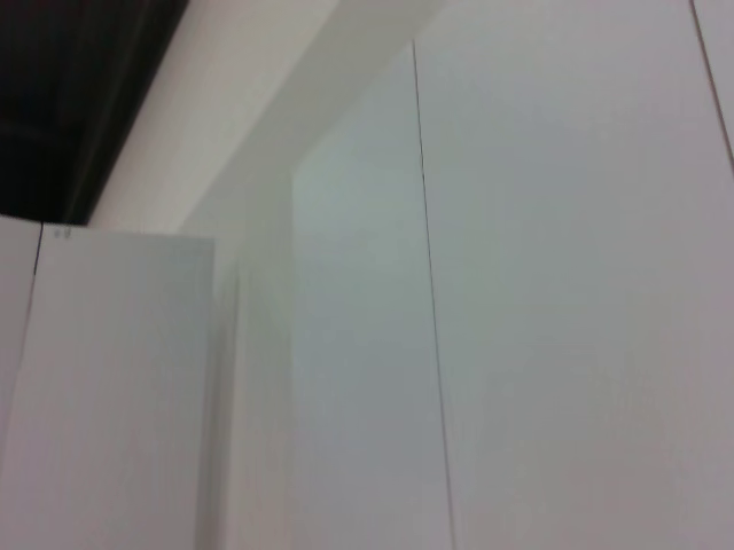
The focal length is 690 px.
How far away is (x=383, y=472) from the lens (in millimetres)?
820

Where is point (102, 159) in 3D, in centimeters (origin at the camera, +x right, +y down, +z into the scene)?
(-97.4, -42.2, 250.8)

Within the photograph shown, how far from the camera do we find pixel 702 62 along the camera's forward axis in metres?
0.539

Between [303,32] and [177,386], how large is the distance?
69.6cm

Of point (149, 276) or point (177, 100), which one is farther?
point (177, 100)

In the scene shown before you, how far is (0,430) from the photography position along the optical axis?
125.0 cm

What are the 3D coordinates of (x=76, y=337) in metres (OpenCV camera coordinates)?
(-0.564, 0.114, 1.325)

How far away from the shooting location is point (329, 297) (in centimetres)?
99.8

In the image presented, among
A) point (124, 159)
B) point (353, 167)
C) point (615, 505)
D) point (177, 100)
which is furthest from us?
point (124, 159)

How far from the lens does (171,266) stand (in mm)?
1406

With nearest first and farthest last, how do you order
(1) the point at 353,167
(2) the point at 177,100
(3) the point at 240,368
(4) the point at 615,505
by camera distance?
(4) the point at 615,505
(1) the point at 353,167
(3) the point at 240,368
(2) the point at 177,100

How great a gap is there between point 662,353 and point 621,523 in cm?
13.7

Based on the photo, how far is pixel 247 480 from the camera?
3.786 ft

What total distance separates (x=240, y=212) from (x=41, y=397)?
495mm

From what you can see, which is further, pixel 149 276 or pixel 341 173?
pixel 149 276

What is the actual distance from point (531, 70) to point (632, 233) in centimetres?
21.9

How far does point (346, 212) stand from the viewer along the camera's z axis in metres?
0.992

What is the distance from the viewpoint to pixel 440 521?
2.369 feet

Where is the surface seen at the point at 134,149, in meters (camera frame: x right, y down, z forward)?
(-0.763, -0.408, 2.225)

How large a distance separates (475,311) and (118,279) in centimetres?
89.1

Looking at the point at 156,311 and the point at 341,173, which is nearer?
the point at 341,173

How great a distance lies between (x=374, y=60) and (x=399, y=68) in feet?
0.271

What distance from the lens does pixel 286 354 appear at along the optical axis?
109.4 centimetres
